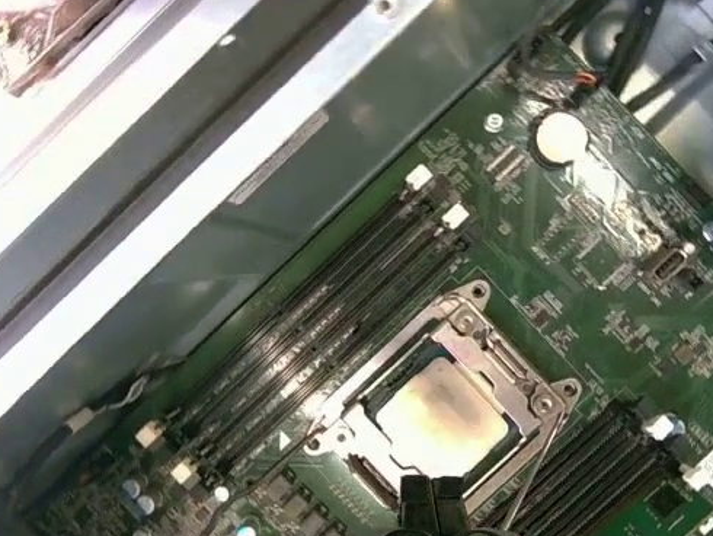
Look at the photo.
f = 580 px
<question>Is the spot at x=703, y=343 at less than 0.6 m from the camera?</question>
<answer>yes</answer>
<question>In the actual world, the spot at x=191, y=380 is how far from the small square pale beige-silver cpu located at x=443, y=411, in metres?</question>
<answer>approx. 0.11 m</answer>
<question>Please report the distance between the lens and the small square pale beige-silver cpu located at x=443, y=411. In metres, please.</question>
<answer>approx. 0.23 m</answer>
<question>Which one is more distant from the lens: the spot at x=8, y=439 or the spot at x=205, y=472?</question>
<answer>the spot at x=205, y=472</answer>
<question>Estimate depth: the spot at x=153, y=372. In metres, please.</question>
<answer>approx. 0.24 m</answer>
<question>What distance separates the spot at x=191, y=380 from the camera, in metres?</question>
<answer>approx. 0.25 m</answer>
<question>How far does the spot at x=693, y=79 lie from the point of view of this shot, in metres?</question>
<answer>approx. 0.24 m</answer>
